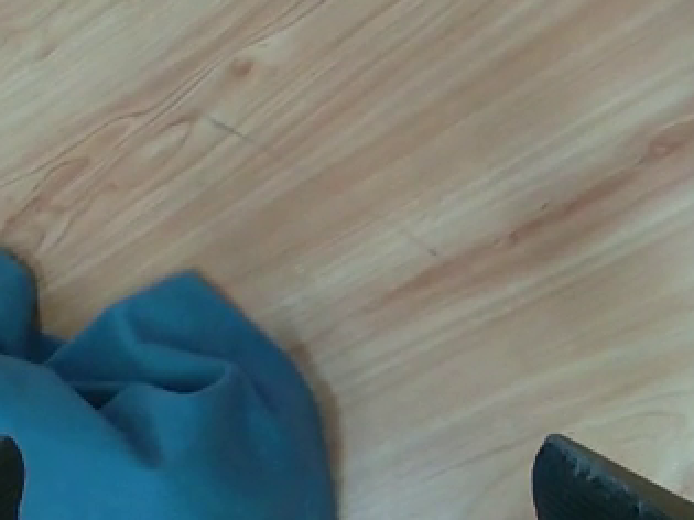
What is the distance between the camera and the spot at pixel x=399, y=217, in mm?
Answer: About 320 mm.
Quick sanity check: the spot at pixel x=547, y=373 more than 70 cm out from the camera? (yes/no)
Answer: no
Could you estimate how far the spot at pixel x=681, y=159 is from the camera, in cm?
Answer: It's 29.1 cm away.
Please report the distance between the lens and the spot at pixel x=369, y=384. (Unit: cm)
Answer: The spot at pixel x=369, y=384 sits about 31.9 cm away.
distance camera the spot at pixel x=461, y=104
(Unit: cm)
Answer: 31.6 cm, roughly.
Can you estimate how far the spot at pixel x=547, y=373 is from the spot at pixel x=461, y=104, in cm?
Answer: Just about 10.0 cm.
